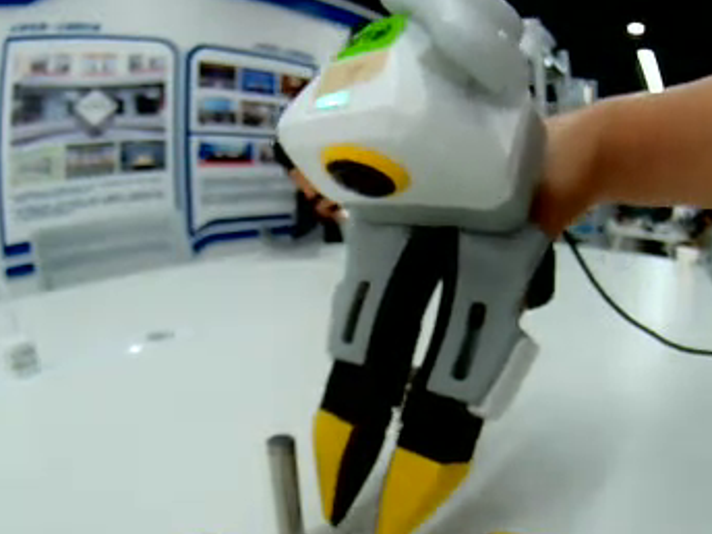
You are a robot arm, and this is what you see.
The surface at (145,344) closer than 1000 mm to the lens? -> Yes
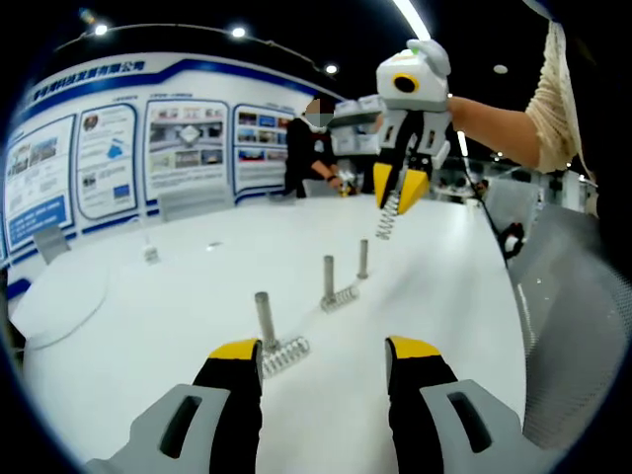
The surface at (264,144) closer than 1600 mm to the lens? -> No
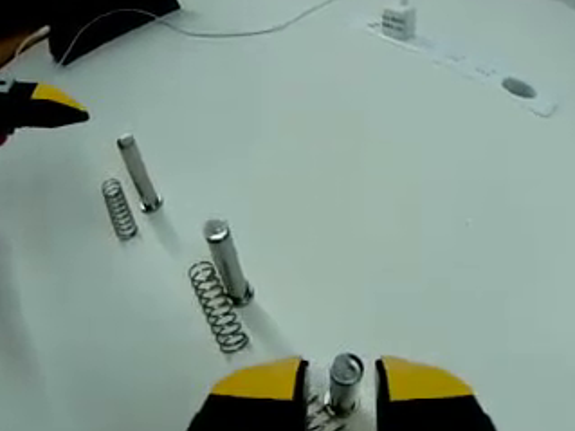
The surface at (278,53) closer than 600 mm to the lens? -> Yes
